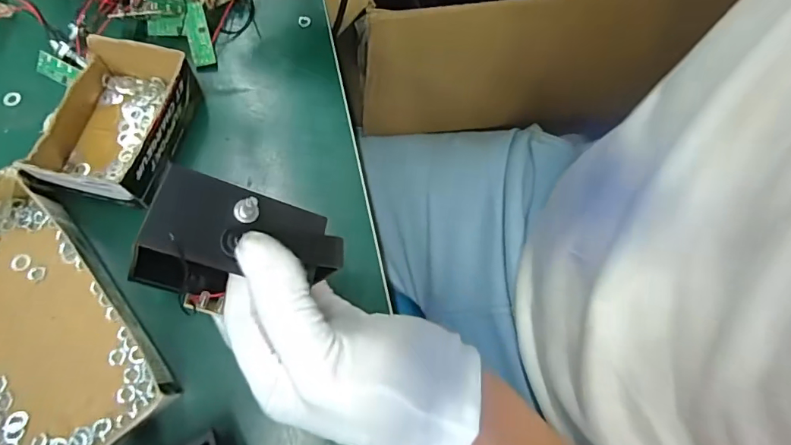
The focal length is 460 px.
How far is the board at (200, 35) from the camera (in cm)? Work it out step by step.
Edges: (188, 1), (205, 68)
Real size ≈ 5.5 cm
Size in pixels = √((205 - 188)² + (68 - 1)²) = 69 px
Distance from the camera = focal length · real size / size in pixels = 460 · 5.5 / 69 = 36.7 cm
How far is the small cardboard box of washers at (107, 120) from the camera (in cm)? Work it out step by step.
Edges: (153, 44), (74, 191)
Real size ≈ 11.6 cm
Size in pixels = √((153 - 74)² + (191 - 44)²) = 167 px
Distance from the camera = focal length · real size / size in pixels = 460 · 11.6 / 167 = 32.0 cm
